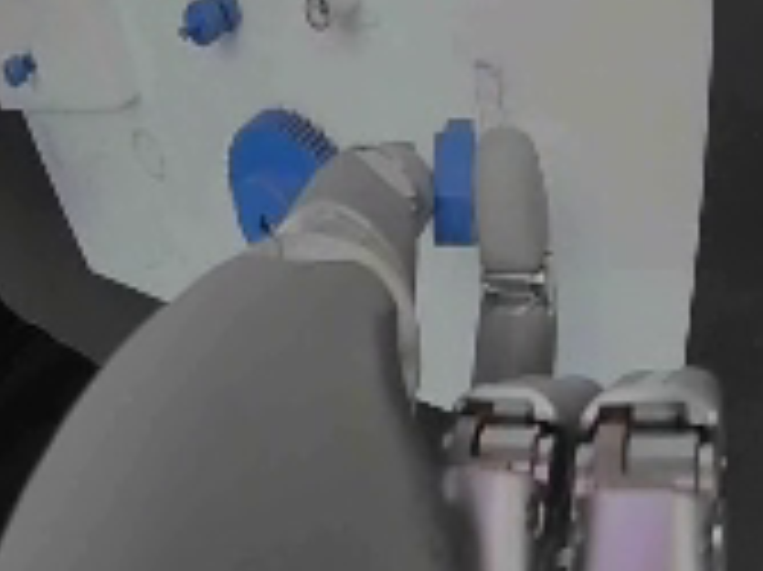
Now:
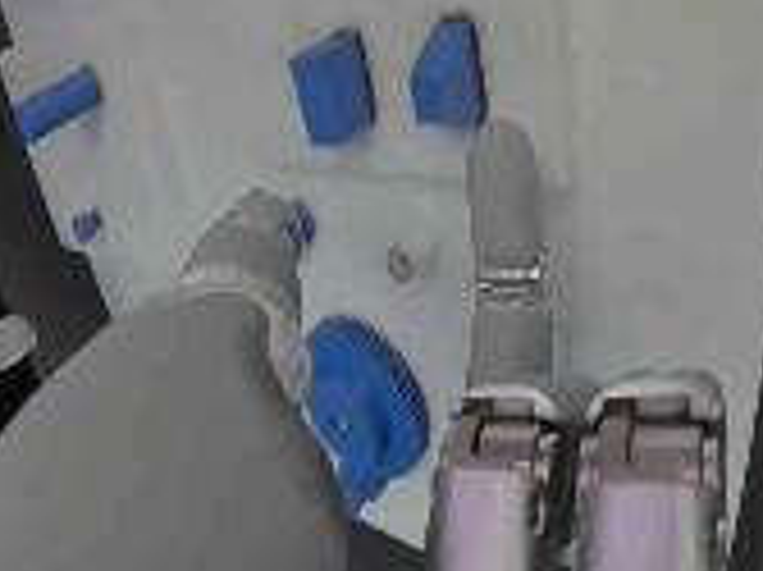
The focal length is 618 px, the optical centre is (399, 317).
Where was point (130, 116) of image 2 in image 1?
out of view
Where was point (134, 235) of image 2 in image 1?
[63, 63]
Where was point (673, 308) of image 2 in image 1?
[607, 14]
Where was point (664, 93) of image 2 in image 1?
out of view
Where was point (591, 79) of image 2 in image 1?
out of view
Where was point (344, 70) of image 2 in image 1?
out of view
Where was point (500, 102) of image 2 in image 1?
out of view
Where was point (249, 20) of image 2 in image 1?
out of view
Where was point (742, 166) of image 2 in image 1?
out of view
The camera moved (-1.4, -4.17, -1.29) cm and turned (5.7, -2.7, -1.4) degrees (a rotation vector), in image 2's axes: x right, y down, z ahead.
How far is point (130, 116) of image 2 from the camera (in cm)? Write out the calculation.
Match in image 1: out of view, so can't triangulate
Depth by eye ≈ 23.9 cm
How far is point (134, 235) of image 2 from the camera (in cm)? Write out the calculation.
Match in image 1: (63, 63)
Lens distortion: too large to triangulate
Depth by eye ≈ 28.6 cm
